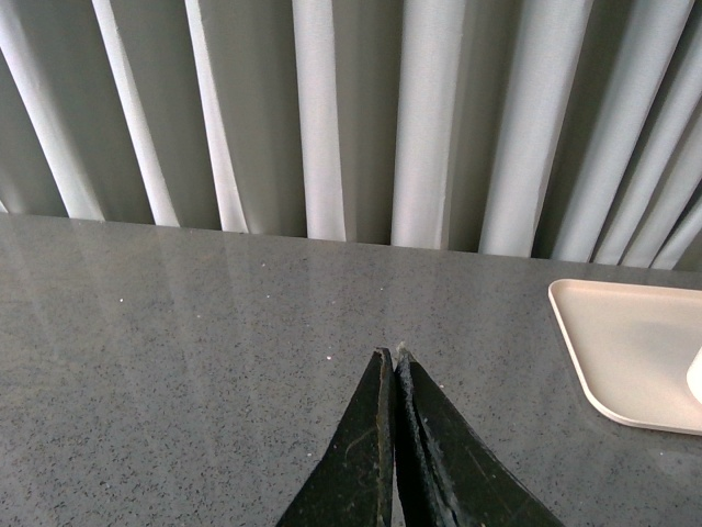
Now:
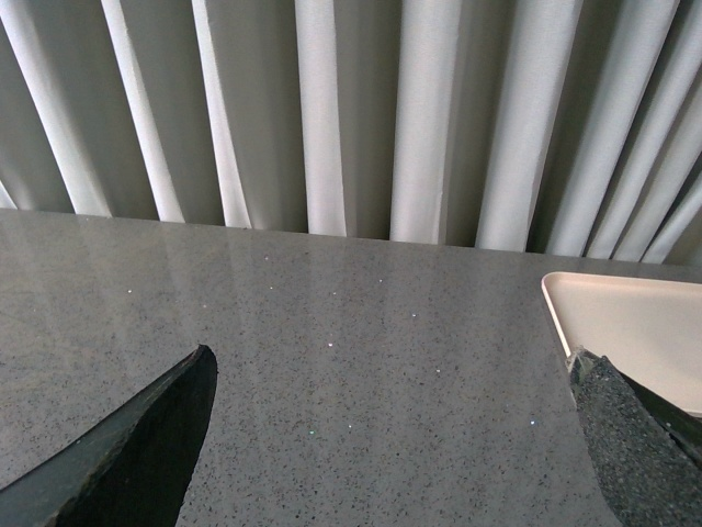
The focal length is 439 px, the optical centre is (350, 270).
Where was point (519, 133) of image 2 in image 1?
[525, 135]
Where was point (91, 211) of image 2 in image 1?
[83, 215]
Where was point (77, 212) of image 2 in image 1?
[69, 216]
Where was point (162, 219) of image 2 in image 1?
[157, 222]
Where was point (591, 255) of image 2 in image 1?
[599, 260]
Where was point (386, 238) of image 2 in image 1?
[387, 243]
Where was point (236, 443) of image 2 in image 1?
[229, 466]
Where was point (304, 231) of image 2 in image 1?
[302, 235]
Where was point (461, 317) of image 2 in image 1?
[465, 328]
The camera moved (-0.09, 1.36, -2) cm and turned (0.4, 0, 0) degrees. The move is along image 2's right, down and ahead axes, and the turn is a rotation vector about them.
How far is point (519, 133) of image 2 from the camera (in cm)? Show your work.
Match in image 1: (525, 135)
Lens distortion: small
Corrected for the turn = (525, 135) rotated by (-0.4, 0, 0) degrees = (525, 138)
Shift in x = 525 - 519 = 6 px, too small to triangulate
Estimated depth ≈ 55.3 cm
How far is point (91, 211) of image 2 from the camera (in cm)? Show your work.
Match in image 1: (83, 215)
Lens distortion: small
Corrected for the turn = (83, 215) rotated by (-0.4, 0, 0) degrees = (83, 218)
Shift in x = 83 - 91 = -8 px, too small to triangulate
Estimated depth ≈ 74.0 cm
